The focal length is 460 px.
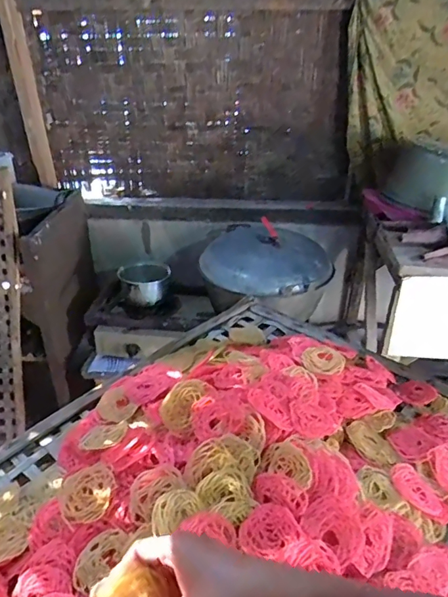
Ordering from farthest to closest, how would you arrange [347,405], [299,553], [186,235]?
[186,235]
[347,405]
[299,553]

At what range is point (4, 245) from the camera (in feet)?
4.48

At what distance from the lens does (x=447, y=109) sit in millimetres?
1389

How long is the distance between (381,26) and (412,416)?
3.977ft

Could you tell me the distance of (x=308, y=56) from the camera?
1.52 m

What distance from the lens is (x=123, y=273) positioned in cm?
158.7

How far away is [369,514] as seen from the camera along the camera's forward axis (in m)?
0.51

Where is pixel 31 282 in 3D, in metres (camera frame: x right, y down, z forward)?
(-0.588, -0.049, 1.415)

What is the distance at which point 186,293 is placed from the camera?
1813 millimetres

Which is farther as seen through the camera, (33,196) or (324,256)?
(33,196)

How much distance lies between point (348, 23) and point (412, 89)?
0.29 metres

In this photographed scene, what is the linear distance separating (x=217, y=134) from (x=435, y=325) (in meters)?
1.00

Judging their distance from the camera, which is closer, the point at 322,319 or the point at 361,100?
the point at 361,100

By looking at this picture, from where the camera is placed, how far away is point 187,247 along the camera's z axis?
1.74m

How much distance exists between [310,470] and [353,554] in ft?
0.30

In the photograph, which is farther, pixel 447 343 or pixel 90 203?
pixel 90 203

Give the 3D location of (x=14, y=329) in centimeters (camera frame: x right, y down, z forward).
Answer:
(-64.0, 9.5, 141.4)

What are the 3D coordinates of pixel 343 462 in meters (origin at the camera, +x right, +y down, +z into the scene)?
(0.140, 0.192, 0.542)

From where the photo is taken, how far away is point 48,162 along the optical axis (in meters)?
1.76

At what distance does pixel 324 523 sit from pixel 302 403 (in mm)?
157

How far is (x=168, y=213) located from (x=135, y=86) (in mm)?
450

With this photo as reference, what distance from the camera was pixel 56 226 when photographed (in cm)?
143.1

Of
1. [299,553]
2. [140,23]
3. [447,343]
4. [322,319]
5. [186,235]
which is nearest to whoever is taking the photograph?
[299,553]
